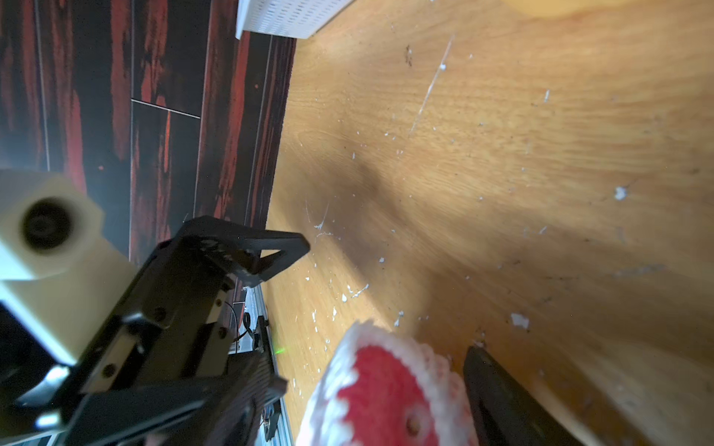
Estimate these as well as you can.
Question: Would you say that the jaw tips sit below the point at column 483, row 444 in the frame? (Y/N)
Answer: N

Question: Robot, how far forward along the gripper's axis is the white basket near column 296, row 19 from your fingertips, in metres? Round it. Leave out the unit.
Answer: 0.34

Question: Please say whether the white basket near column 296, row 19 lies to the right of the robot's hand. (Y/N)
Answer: N

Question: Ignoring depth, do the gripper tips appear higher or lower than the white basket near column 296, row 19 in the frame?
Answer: lower

